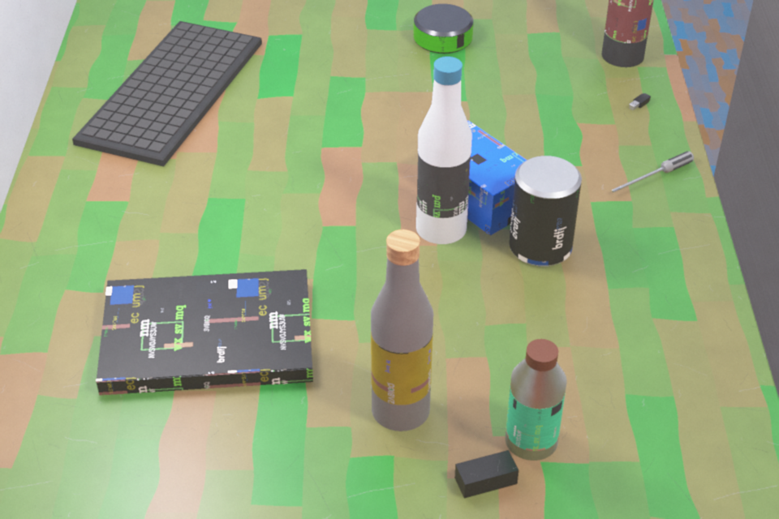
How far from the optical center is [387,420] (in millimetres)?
1270

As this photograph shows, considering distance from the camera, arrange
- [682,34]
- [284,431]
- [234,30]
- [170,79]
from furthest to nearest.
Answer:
[682,34]
[234,30]
[170,79]
[284,431]

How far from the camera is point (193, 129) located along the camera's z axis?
1.647 metres

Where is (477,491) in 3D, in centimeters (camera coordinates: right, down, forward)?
(8.5, 22.3, 121.3)

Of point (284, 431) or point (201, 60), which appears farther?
point (201, 60)

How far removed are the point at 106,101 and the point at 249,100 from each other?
18.8cm

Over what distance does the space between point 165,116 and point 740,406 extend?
812 mm

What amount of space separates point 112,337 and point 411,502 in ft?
1.223

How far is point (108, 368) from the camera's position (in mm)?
1309

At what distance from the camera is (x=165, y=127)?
163.0cm

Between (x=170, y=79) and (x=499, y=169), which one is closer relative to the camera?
(x=499, y=169)

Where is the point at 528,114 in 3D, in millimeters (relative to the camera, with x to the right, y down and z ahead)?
(185, -192, 1678)

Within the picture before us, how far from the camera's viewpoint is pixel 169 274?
144.6 centimetres

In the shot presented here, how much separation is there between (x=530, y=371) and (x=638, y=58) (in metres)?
0.723

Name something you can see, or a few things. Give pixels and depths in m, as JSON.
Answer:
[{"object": "bottle", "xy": [402, 340], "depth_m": 1.187}, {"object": "block", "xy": [486, 473], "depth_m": 1.209}]

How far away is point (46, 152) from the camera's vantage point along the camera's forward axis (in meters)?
1.613

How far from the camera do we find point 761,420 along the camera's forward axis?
1288mm

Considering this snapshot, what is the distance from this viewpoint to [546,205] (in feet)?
4.565
